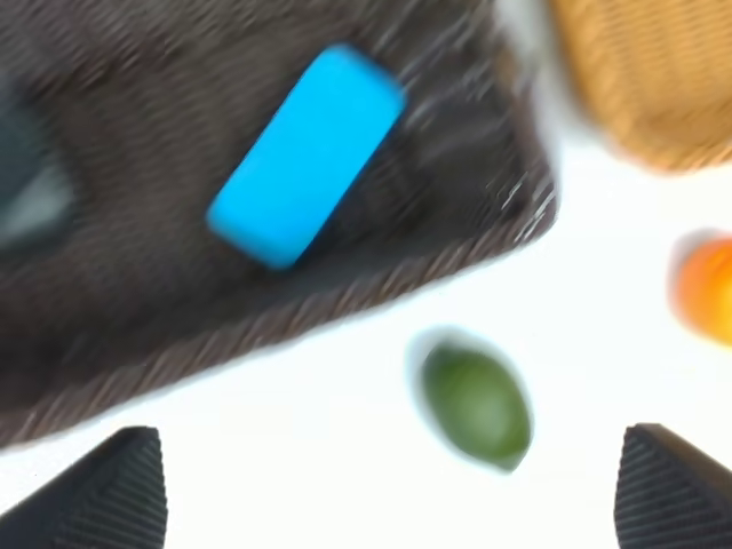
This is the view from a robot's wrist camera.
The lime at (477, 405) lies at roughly 34.8 centimetres from the camera.
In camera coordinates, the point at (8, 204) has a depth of 31.3 centimetres.
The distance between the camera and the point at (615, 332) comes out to 41.4 centimetres.
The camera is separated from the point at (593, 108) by 35.6 centimetres.
